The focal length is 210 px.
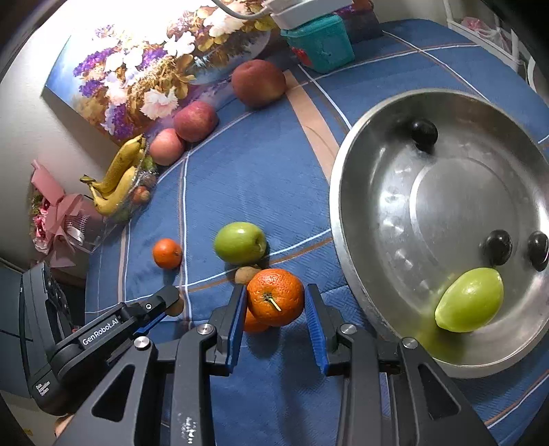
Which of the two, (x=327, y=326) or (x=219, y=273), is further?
(x=219, y=273)

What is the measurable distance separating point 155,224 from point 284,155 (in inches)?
9.51

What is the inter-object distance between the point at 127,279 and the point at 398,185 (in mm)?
439

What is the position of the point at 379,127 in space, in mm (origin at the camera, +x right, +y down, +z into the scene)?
(91, -94, 147)

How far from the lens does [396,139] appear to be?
151 mm

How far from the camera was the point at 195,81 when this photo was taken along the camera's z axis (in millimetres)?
281

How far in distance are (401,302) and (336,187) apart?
94 millimetres

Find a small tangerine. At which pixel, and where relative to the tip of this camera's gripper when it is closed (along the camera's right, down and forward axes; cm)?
[167, 253], offset (-12.9, -1.5, 10.2)

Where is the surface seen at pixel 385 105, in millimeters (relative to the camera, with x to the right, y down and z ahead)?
(98, -114, 139)

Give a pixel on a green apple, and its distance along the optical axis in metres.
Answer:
[240,243], 0.172 metres

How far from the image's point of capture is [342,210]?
5.44 inches

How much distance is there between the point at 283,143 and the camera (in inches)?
8.63

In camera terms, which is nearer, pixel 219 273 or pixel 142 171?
pixel 219 273

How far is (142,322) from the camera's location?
135mm

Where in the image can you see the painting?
(144, 68)

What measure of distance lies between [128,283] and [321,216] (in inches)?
14.10

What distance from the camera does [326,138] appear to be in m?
0.190

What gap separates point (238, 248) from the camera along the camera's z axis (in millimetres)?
173

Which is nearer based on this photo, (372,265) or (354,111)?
(372,265)

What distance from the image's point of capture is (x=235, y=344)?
0.079 meters
